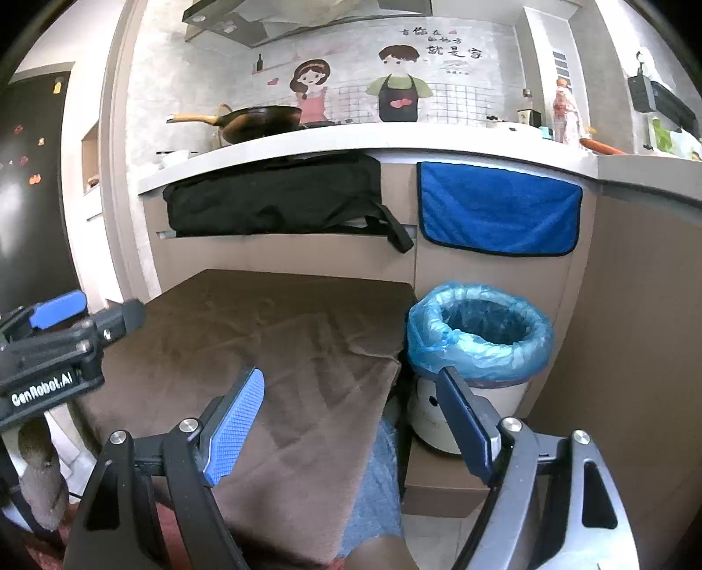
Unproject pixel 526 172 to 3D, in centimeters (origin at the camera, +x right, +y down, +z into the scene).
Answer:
(35.4, -24.8, 41.4)

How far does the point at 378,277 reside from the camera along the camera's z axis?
605mm

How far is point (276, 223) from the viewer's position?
2.005ft

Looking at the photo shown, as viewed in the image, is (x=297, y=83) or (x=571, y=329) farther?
(x=297, y=83)

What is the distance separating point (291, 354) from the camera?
365 millimetres

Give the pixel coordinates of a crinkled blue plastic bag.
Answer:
(478, 333)

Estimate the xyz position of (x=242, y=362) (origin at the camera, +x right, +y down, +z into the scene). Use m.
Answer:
(-0.148, 0.092, 0.347)

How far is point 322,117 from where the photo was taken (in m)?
0.984

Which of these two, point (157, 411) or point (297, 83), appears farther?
point (297, 83)

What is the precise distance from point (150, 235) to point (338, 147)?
2.631 ft

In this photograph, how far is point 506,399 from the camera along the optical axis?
0.379m

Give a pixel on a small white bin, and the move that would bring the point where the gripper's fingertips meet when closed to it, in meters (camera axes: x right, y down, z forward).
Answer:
(432, 421), offset (0.151, 0.193, 0.311)

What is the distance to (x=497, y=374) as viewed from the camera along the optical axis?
1.087 feet

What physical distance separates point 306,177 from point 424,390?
1.621 feet

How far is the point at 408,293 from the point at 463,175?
264 millimetres

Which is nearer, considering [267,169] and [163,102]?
[267,169]

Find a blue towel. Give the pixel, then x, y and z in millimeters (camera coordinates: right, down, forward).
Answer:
[498, 211], at (292, -167, 452)

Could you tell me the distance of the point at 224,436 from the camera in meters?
0.072

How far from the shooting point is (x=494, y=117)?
467mm

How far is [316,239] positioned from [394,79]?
2.703 feet

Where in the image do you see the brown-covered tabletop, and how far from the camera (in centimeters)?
(246, 325), 44.0 centimeters
